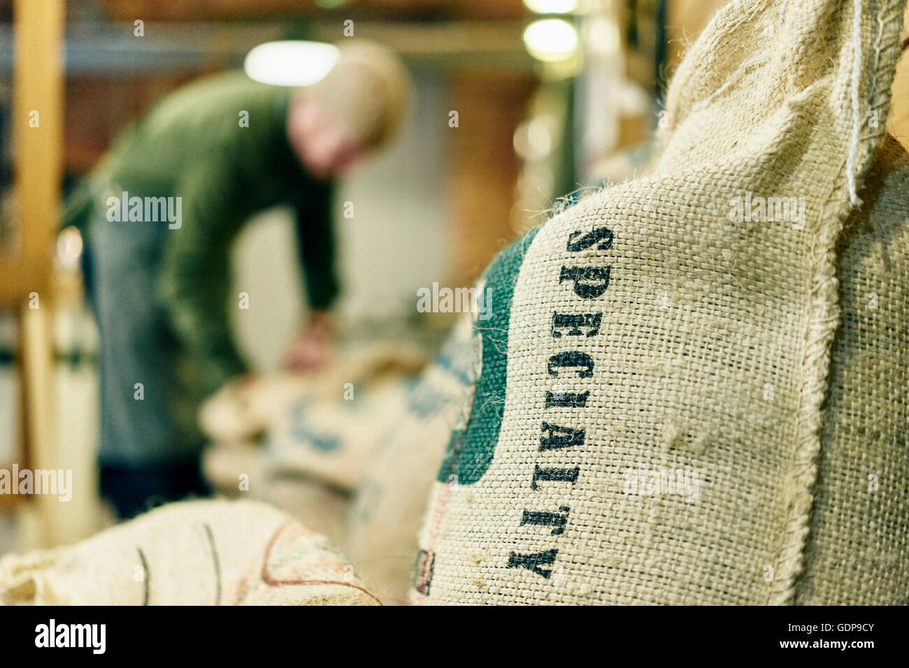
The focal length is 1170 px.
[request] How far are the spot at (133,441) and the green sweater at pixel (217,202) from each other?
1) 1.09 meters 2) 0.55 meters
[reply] 2) 0.55 meters
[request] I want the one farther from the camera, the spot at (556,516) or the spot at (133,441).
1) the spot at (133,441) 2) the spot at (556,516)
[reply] 1) the spot at (133,441)
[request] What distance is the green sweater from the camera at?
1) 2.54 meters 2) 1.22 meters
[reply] 1) 2.54 meters
